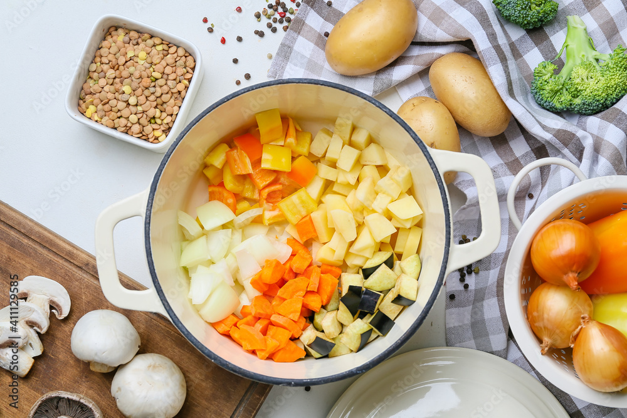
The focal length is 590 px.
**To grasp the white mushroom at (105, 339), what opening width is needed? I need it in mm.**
54

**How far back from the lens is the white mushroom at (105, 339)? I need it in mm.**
462

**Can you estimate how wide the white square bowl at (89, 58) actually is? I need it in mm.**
102

